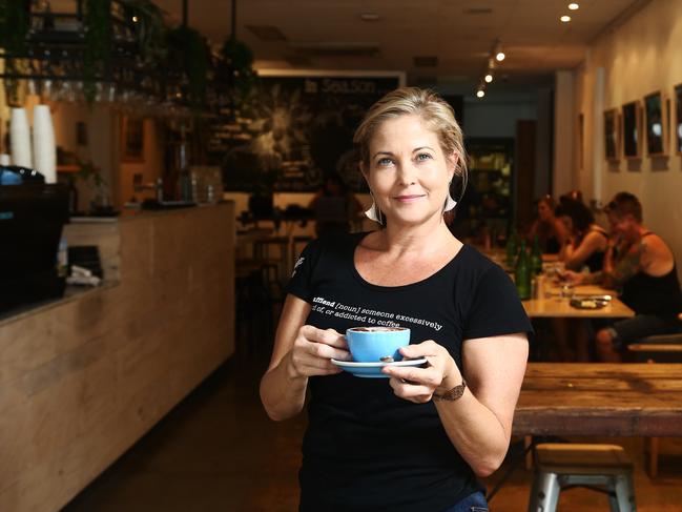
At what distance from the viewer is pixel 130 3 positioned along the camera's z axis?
5715 millimetres

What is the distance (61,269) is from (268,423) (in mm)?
2235

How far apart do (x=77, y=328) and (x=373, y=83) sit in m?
11.2

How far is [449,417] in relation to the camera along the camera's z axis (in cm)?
174

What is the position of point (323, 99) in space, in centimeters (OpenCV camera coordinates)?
(-26, -232, 1502)

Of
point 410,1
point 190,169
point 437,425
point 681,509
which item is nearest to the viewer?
point 437,425

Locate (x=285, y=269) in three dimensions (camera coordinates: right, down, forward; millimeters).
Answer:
(-750, 184, 13656)

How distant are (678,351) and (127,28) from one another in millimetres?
3677

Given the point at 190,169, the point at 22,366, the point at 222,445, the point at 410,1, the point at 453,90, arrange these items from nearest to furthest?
1. the point at 22,366
2. the point at 222,445
3. the point at 190,169
4. the point at 410,1
5. the point at 453,90

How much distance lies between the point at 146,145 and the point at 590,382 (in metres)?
11.3

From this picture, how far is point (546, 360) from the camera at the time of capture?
7.17m

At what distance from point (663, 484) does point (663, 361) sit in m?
1.41

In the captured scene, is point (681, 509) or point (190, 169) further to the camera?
point (190, 169)

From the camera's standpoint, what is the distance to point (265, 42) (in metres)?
12.2

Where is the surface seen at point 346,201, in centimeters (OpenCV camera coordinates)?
(7, -71, 1309)

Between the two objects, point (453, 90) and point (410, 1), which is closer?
point (410, 1)

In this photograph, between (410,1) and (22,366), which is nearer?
(22,366)

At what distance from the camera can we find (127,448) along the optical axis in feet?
17.3

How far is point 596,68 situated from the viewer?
39.6ft

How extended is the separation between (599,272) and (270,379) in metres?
5.60

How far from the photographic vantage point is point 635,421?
2896 millimetres

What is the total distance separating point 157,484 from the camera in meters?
5.09

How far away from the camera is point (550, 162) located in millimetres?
18922
